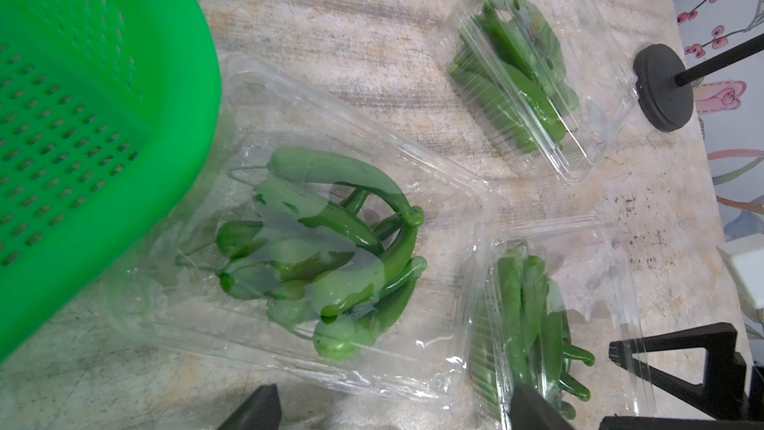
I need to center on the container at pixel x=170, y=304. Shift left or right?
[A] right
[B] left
B

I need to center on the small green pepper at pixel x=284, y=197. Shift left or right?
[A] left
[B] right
A

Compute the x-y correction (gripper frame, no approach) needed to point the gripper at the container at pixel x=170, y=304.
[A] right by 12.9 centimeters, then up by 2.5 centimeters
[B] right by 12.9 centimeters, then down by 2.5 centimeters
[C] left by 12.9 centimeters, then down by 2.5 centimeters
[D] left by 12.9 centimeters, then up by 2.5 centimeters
C

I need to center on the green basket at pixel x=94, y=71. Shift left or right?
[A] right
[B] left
B

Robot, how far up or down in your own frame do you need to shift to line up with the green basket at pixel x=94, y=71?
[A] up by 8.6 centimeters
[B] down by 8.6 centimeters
A

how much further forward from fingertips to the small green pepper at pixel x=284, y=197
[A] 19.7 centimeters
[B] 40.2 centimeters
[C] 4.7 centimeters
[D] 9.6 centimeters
D

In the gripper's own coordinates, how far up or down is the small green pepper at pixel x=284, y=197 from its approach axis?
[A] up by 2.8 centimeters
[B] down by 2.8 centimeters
A

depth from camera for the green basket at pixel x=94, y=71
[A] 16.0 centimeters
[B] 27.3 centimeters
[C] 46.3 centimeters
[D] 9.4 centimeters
A

